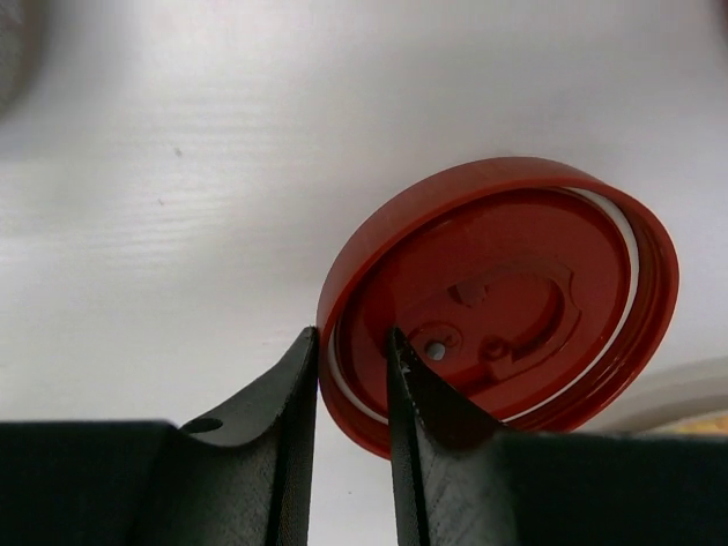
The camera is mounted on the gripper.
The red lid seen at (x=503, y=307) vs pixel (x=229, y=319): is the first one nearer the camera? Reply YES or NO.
YES.
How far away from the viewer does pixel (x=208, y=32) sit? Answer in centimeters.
Maybe 15.1 cm.
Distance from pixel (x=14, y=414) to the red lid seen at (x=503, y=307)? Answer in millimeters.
Approximately 230 mm.
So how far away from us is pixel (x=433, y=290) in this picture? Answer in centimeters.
Approximately 13.4 cm.
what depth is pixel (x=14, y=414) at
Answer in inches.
8.4 in.
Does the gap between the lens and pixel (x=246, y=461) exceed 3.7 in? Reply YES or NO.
NO.
